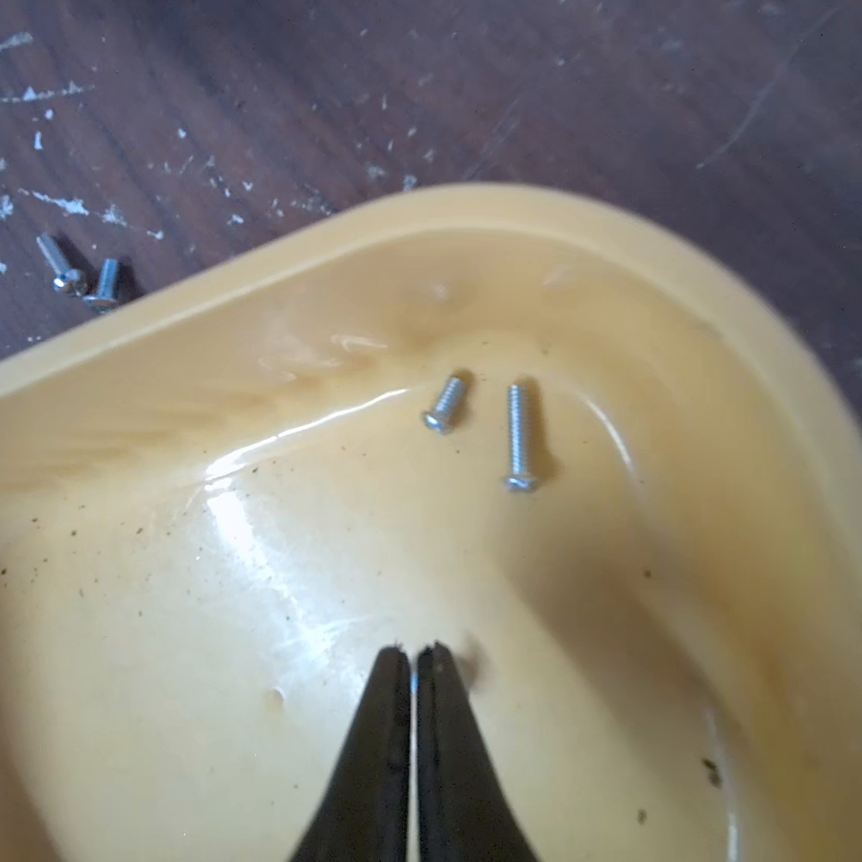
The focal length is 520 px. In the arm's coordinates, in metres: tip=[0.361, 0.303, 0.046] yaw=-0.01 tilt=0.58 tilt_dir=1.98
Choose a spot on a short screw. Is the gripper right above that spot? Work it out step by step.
Short screw: pixel (437, 419)
Going straight down, the gripper lands at: (442, 619)
Offset right in the picture ≈ -0.001 m
Offset up in the picture ≈ 0.046 m
Picture right, in the arm's axes = (cos(yaw), sin(yaw)) = (cos(-0.01), sin(-0.01)) = (1.000, -0.010)
Picture up, in the arm's axes = (-sin(yaw), cos(yaw)) = (0.010, 1.000)
Move = offset right × picture right + offset up × picture up = -0.001 × (1.000, -0.010) + 0.046 × (0.010, 1.000) = (-0.001, 0.046) m
New position = tip + move = (0.361, 0.303) + (-0.001, 0.046) = (0.360, 0.349) m
Length of the move = √((-0.001)² + 0.046²) = 0.046 m
Lined up (within 0.02 m)? 0.046 ≥ 0.02, so no
